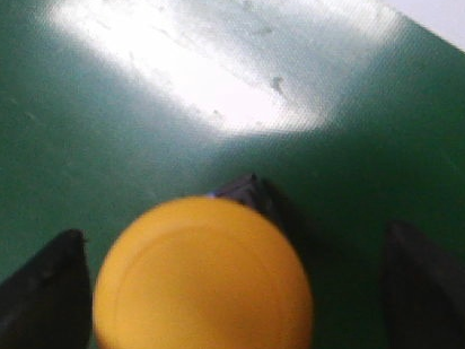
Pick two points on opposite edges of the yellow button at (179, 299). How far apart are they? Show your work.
Actual span ≈ 3.8 cm
Endpoints: (94, 299), (310, 299)
Apparent span = 310 - 94 = 216 px
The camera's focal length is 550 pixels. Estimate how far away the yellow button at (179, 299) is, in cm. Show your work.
Distance from the camera = focal length × actual span / apparent span = 550 × 3.8 / 216 = 9.7 cm
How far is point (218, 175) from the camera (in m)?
0.17
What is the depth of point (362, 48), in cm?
17.1
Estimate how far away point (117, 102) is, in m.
0.18
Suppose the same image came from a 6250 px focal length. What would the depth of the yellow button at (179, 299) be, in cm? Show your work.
Distance from the camera = focal length × actual span / apparent span = 6250 × 3.8 / 216 = 110.0 cm
